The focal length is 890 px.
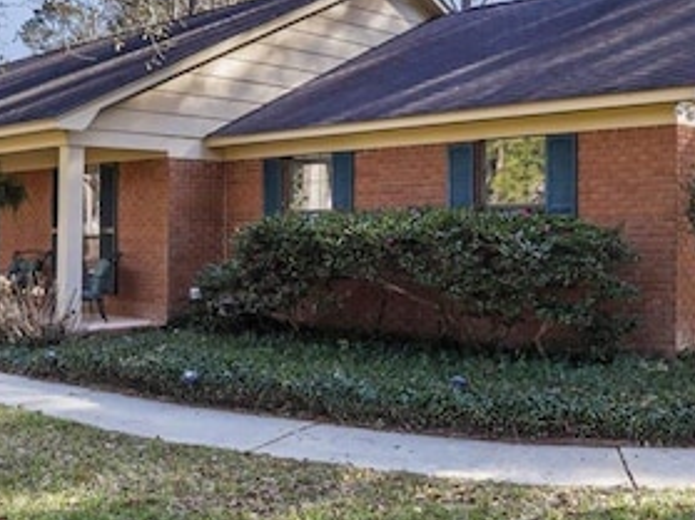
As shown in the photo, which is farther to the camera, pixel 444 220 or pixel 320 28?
pixel 320 28

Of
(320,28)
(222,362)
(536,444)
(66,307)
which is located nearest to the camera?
(536,444)

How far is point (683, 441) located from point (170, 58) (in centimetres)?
895

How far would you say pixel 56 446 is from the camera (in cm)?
682

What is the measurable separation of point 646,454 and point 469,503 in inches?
78.8

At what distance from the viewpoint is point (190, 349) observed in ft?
33.2

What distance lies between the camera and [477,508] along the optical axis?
5.48 metres

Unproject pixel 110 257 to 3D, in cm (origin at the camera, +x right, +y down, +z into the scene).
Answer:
(-375, -5, 1385)

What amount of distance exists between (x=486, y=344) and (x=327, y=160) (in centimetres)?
376

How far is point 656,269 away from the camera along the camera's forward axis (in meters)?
9.76

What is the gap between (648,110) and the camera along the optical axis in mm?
9606

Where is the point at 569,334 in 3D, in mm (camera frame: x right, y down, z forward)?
(2431, 811, 9999)

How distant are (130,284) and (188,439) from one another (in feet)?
22.0

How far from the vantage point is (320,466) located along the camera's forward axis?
6.45 meters

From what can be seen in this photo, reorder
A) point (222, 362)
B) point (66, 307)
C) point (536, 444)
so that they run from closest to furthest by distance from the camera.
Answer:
point (536, 444), point (222, 362), point (66, 307)

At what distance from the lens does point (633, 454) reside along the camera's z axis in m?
6.92

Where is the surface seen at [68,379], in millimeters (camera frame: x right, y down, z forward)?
(-3129, 1330, 9841)

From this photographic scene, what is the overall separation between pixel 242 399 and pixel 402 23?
10283 millimetres

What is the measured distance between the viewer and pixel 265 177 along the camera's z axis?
13161mm

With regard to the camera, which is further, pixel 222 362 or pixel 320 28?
pixel 320 28

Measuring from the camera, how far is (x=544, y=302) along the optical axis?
30.6ft

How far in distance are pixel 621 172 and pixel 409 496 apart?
553 centimetres

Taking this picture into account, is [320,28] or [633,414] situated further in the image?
[320,28]
